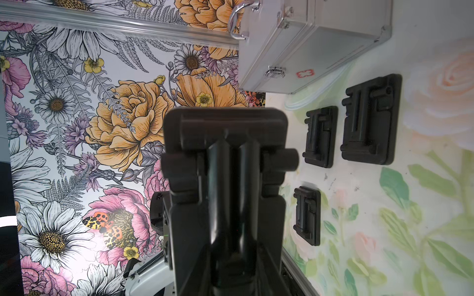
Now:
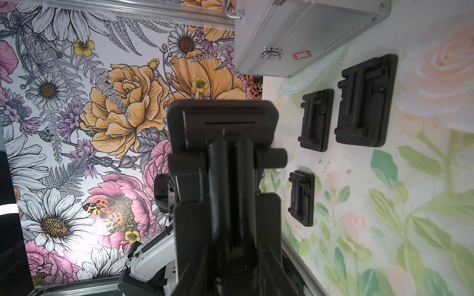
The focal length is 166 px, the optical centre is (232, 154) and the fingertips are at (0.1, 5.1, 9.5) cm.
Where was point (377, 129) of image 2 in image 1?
[384, 146]
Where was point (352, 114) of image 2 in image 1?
[358, 131]
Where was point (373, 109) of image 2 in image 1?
[379, 127]
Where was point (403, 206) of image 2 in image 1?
[417, 228]
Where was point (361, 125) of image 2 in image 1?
[368, 143]
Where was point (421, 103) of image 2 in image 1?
[429, 122]
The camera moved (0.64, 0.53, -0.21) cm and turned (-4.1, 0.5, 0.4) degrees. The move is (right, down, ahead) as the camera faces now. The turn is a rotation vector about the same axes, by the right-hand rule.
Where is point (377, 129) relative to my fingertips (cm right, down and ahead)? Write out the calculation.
Same point in image 1: (384, 146)
Lens distortion: small
Without the rotation = (384, 146) rotated by (4.1, -0.5, -0.4) degrees = (382, 133)
Disparity in x = 382 - 377 = 5 px, too small to triangulate
Estimated depth ~ 22.6 cm
Right of the camera = (x - centre x) * depth / focal length = (377 - 232) * 22.6 / 166 = 19.7 cm
Down from the camera = (y - centre y) * depth / focal length = (129 - 154) * 22.6 / 166 = -3.4 cm
From the fingertips = (right, down, depth) - fingertips = (19.7, -3.4, 22.6) - (0.1, 5.1, 9.5) = (19.6, -8.5, 13.1) cm
Between the fingers? no
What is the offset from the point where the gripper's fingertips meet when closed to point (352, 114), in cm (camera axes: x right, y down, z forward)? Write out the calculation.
Same point in image 1: (358, 131)
Lens distortion: small
Without the rotation = (358, 131) rotated by (4.1, -0.5, -0.4) degrees = (357, 118)
Disparity in x = 357 - 352 = 5 px, too small to triangulate
Estimated depth ~ 24.9 cm
Right of the camera ~ 18.0 cm
Down from the camera ~ -5.6 cm
From the fingertips = (right, down, depth) - fingertips = (18.0, -5.6, 24.9) - (0.1, 5.1, 9.5) = (17.9, -10.7, 15.4) cm
Between the fingers? no
